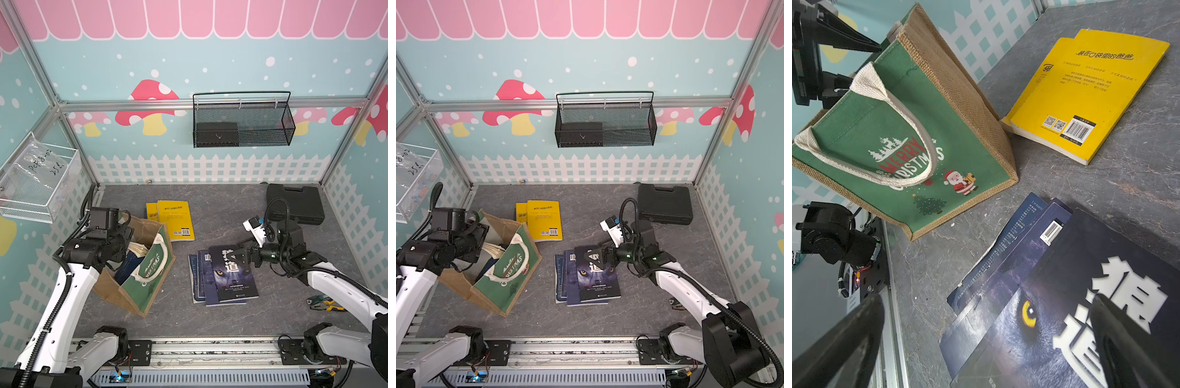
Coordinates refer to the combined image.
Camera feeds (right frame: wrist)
<question>What does the arm have to do, in the gripper's frame, to bring its fingertips to the canvas bag at (850,134)? Report lengths in millimetres.</question>
<answer>left 175 / up 22 / forward 208</answer>
